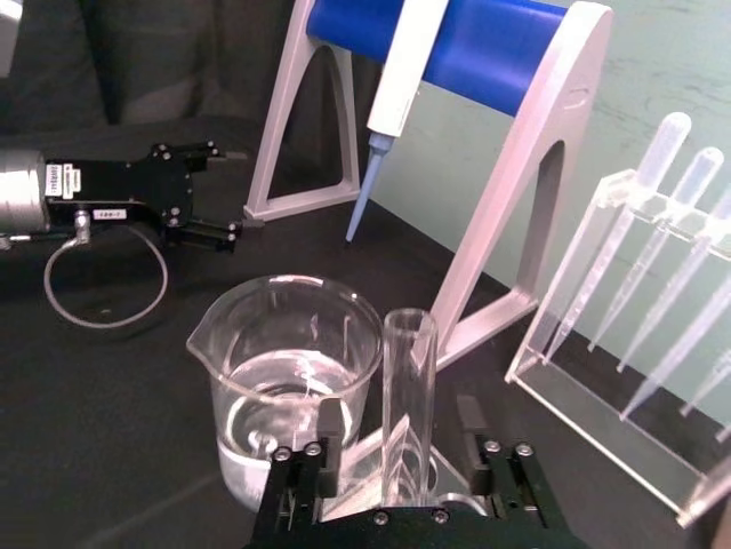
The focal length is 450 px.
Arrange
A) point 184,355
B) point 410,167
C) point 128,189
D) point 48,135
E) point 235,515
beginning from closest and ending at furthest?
1. point 235,515
2. point 128,189
3. point 184,355
4. point 48,135
5. point 410,167

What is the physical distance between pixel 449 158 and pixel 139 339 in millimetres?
660

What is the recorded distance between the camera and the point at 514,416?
358 mm

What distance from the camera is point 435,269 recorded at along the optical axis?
519 mm

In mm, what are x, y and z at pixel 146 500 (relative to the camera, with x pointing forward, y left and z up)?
(273, 133, -138)

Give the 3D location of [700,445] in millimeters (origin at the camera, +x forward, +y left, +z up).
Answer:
(370, -279, -141)

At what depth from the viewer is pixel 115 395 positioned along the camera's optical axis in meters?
0.326

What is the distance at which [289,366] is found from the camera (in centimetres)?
29.6

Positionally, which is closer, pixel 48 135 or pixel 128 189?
pixel 128 189

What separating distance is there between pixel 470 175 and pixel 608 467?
60.3cm

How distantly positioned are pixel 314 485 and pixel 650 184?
0.881ft

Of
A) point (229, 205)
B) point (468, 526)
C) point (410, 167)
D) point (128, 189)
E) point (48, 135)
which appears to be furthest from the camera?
point (410, 167)

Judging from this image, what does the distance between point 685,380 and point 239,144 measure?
765mm

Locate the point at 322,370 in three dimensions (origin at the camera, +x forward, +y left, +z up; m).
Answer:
(0.294, 0.028, -0.062)

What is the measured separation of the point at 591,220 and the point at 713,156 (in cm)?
7.1

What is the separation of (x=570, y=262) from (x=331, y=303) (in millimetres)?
171

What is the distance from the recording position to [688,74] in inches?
21.80

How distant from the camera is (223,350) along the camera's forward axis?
0.249 m

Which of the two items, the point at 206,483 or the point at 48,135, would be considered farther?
the point at 48,135

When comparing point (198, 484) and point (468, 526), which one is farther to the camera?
point (198, 484)

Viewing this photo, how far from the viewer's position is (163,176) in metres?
0.351

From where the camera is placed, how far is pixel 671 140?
0.850 ft

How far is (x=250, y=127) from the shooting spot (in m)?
0.762
